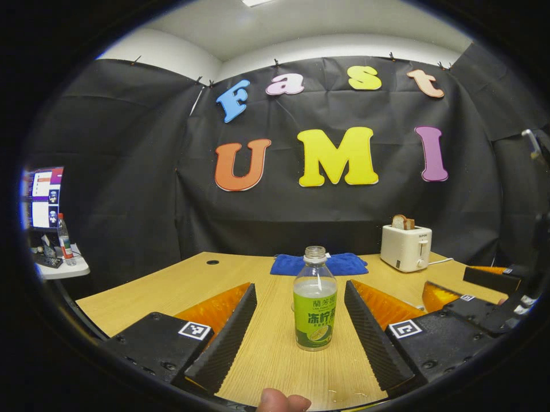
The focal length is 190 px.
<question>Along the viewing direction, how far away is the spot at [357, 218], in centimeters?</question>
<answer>67</answer>
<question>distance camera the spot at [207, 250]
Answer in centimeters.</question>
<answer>84</answer>
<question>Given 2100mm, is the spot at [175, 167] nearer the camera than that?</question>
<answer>Yes</answer>
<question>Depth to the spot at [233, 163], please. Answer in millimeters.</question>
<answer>828</answer>
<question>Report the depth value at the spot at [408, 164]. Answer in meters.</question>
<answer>0.60</answer>
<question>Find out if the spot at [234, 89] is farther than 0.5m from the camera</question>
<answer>Yes</answer>
